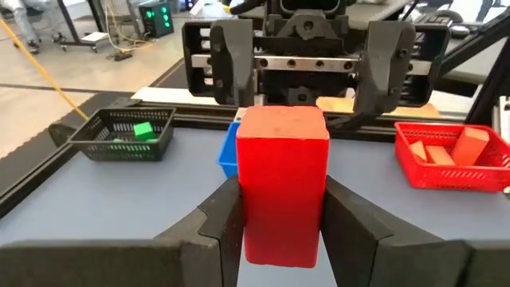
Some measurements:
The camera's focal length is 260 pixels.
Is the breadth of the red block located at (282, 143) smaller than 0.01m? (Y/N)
N
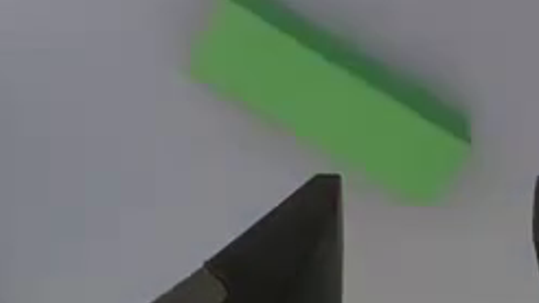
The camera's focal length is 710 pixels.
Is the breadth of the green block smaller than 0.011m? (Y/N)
N
